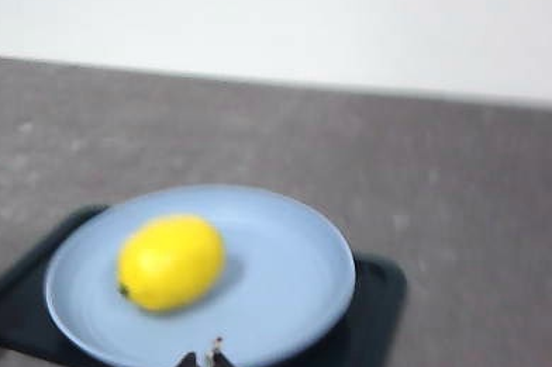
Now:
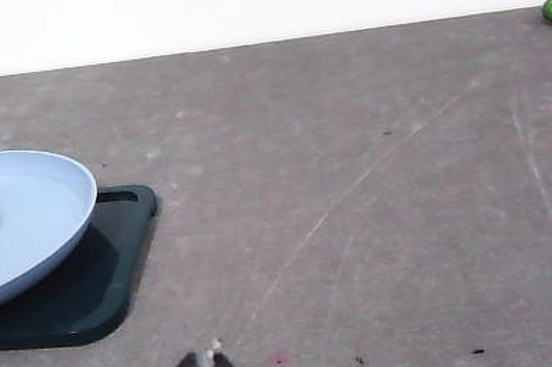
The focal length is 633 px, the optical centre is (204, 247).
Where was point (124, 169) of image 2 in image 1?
[370, 231]
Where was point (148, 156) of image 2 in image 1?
[396, 221]
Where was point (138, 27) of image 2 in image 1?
[399, 58]
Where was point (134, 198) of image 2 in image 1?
[381, 275]
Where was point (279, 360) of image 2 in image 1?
out of view
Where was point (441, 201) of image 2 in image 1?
out of view
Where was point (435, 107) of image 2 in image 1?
out of view
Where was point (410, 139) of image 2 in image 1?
out of view
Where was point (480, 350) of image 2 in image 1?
out of view
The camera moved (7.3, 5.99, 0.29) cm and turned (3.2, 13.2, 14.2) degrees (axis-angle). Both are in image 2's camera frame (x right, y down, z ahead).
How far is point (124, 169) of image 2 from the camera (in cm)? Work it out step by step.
Match in image 1: (370, 231)
Lens distortion: small
Without the rotation = (370, 231) rotated by (-3.2, -13.2, -14.2) degrees = (217, 245)
Shift in x = 217 − 124 = 93 px
Pixels from centre = 217 − 204 = 13 px
Depth = (focal length × move right − pixels from centre × move ahead) / shift = (633 × 7.3 − 13 × 0.29) / 93 = (4620.9 − 3.77) / 93 = 4617.13 / 93 = 49.6 cm
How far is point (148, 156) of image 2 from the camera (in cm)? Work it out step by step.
Match in image 1: (396, 221)
Lens distortion: small
Without the rotation = (396, 221) rotated by (-3.2, -13.2, -14.2) degrees = (238, 230)
Shift in x = 238 − 148 = 90 px
Pixels from centre = 238 − 204 = 34 px
Depth = (focal length × move right − pixels from centre × move ahead) / shift = (633 × 7.3 − 34 × 0.29) / 90 = (4620.9 − 9.86) / 90 = 4611.04 / 90 = 51.2 cm
